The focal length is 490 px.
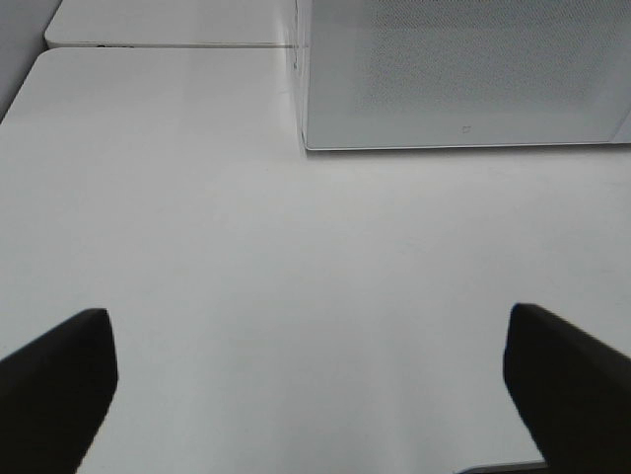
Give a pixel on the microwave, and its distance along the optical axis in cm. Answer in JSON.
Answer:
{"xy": [464, 70], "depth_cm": 46.2}

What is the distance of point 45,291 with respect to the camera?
16.42 inches

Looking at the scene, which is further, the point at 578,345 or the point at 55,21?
the point at 55,21

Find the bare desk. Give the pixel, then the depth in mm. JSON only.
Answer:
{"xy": [196, 217], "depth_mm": 474}

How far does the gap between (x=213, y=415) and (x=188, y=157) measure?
281mm

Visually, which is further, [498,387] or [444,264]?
[444,264]

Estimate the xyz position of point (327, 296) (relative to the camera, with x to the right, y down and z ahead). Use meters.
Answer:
(0.012, 0.070, 0.417)

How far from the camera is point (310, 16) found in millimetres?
418

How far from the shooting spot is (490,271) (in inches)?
17.13

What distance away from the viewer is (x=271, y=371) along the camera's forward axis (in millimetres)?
372

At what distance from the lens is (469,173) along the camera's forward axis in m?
0.518

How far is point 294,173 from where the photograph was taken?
0.516 metres

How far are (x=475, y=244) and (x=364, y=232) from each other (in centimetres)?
10.4

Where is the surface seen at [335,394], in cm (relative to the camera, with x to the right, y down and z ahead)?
(1.6, 13.2, 36.1)

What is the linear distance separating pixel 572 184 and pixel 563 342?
18.42 inches

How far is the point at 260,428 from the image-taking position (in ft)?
1.131

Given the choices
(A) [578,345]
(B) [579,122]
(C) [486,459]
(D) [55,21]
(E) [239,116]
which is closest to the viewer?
(A) [578,345]

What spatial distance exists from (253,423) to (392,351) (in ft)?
0.388

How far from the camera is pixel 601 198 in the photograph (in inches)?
19.50
